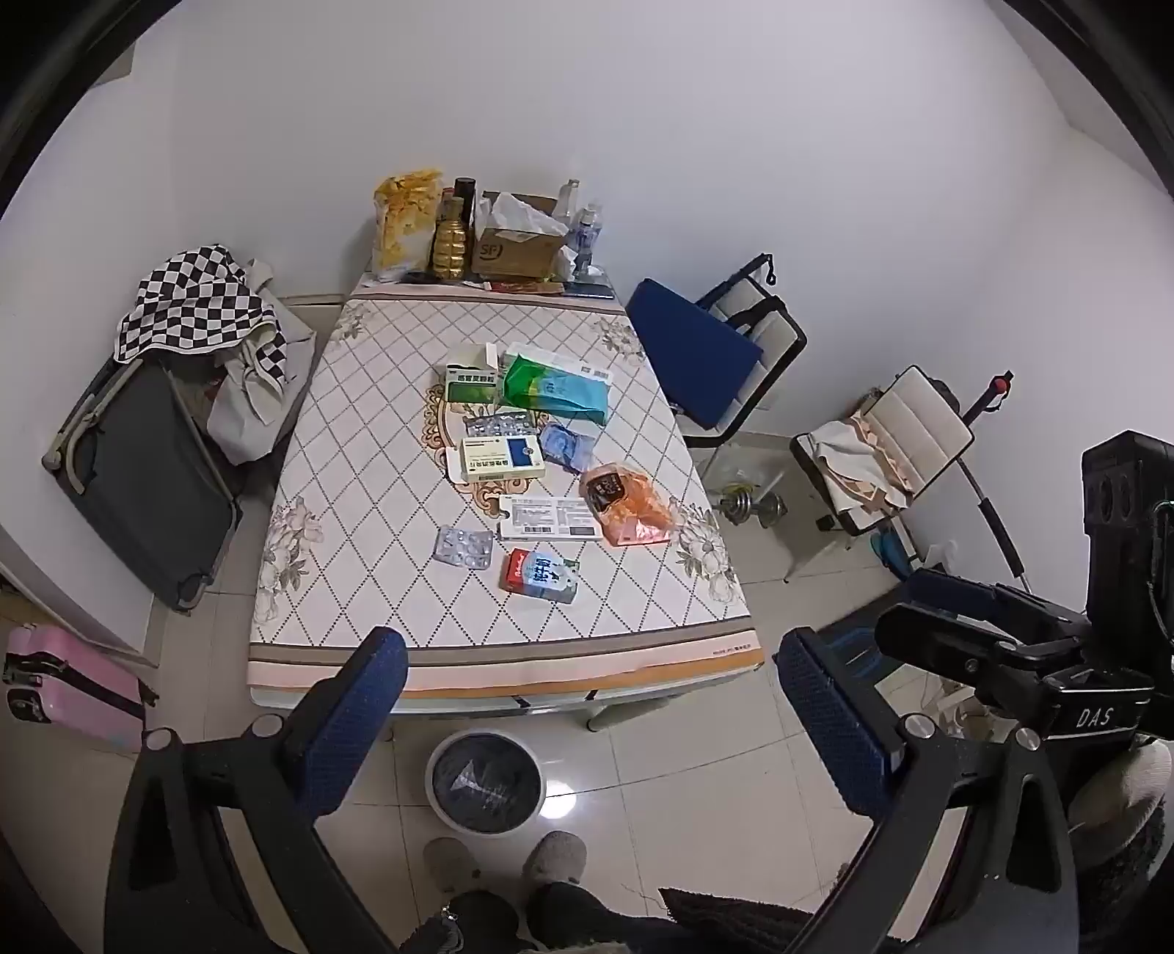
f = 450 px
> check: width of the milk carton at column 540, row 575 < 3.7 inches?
yep
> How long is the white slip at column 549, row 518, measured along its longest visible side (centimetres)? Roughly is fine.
11 centimetres
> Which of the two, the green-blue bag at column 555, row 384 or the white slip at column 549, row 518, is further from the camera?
the green-blue bag
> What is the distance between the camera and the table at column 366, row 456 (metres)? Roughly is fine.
0.49 metres
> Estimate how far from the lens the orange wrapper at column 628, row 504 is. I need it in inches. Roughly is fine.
21 inches
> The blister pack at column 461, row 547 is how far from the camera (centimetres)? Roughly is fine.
46 centimetres
